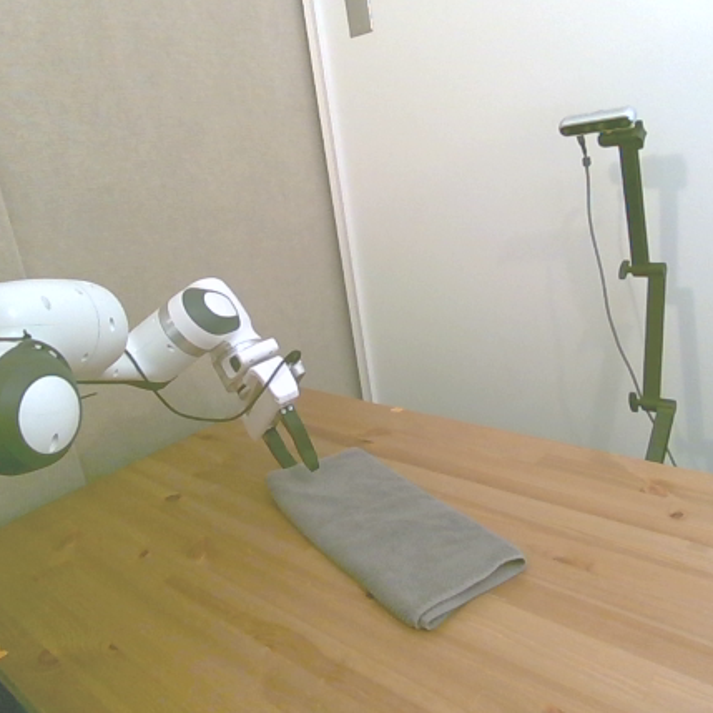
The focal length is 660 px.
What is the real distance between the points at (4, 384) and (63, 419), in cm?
6.0
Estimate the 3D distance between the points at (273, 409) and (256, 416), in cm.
7.8
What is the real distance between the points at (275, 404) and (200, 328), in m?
0.152
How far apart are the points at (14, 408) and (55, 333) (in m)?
0.135
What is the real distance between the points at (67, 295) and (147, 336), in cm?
25.2
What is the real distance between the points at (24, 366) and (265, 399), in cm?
43.4
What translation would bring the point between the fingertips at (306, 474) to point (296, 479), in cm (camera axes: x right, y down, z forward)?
-1.9, 1.5, 3.1
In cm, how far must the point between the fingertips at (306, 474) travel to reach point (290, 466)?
4.8
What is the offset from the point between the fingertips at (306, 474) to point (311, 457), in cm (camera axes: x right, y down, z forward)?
1.2, -3.3, -3.7
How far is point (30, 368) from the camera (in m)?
0.576
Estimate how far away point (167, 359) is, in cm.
95.0
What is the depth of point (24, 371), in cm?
56.8
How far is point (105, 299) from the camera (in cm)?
74.3
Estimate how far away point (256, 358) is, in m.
0.964
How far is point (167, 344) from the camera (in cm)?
94.0
